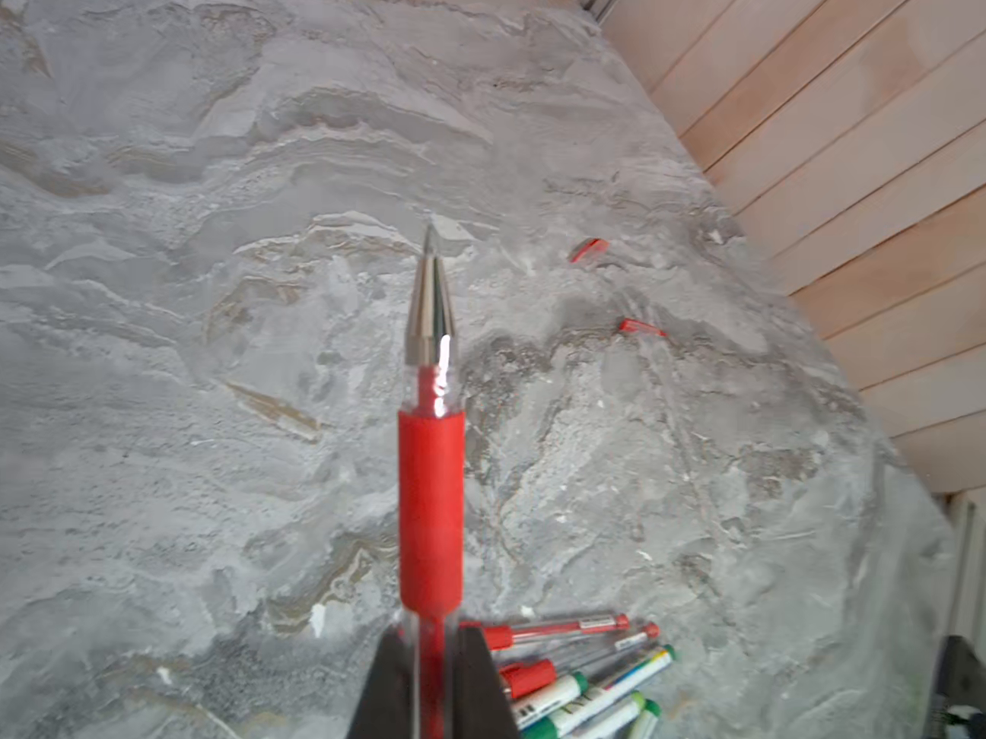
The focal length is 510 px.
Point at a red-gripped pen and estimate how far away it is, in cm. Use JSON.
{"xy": [441, 451], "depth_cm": 8.0}
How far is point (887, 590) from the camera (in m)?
0.43
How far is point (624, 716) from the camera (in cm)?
27.0
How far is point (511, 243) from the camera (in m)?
0.39
